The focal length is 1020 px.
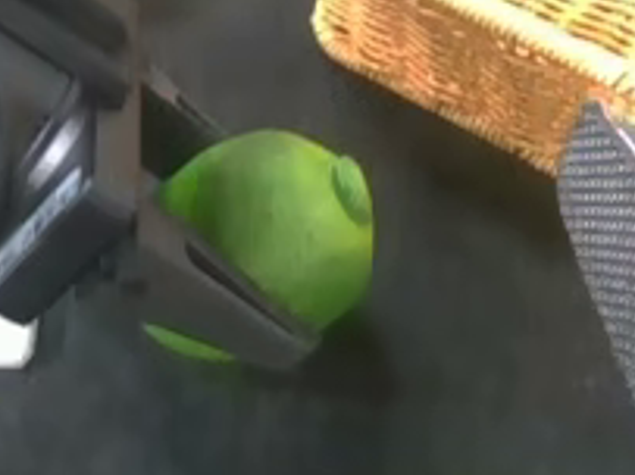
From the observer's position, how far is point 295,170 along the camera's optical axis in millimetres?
294

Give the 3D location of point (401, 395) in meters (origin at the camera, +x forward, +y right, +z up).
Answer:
(0.335, 0.025, -0.049)

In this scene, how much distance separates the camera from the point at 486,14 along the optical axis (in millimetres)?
322

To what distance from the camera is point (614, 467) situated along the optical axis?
318 millimetres

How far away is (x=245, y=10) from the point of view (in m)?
0.422

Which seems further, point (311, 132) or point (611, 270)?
point (311, 132)

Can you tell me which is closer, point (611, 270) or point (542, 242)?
point (611, 270)

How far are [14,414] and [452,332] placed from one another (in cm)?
15.0

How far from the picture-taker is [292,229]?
0.949 ft

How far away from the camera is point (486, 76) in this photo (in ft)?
1.133

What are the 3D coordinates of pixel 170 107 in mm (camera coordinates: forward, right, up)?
(321, -47, 41)

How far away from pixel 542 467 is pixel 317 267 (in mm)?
92

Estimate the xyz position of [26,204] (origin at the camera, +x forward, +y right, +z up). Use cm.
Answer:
(24.9, -7.3, 0.8)

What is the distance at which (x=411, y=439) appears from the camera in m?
0.328

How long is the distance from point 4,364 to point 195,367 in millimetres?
69

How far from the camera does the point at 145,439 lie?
336 mm

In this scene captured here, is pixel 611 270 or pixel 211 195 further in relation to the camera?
pixel 211 195

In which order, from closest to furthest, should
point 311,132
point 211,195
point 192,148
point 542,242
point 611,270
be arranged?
1. point 611,270
2. point 211,195
3. point 192,148
4. point 542,242
5. point 311,132

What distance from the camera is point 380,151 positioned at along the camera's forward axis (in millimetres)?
381

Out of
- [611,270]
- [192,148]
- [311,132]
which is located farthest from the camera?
[311,132]

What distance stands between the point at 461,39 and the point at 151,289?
0.140 metres

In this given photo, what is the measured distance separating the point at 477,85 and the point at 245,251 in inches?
4.43

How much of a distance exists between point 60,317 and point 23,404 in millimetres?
34
